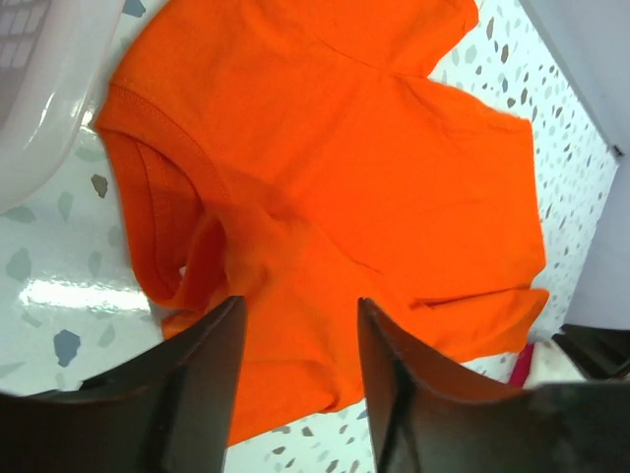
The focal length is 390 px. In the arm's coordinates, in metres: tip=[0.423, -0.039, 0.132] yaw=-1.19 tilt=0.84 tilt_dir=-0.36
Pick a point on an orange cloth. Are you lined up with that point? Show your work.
Orange cloth: at (293, 163)
Spot straight below the gripper: (198, 244)
Offset right in the picture ≈ 0.076 m
Offset up in the picture ≈ 0.045 m
Picture right, in the arm's axes = (cos(yaw), sin(yaw)) = (cos(-1.19), sin(-1.19)) = (0.372, -0.928)
Picture up, in the arm's axes = (-sin(yaw), cos(yaw)) = (0.928, 0.372)
Move = offset right × picture right + offset up × picture up = 0.076 × (0.372, -0.928) + 0.045 × (0.928, 0.372) = (0.070, -0.054) m
New position = tip + move = (0.423, -0.039) + (0.070, -0.054) = (0.493, -0.093) m
Length of the move = √(0.070² + (-0.054)²) = 0.088 m
Lined up (within 0.02 m)? 0.088 ≥ 0.02, so no
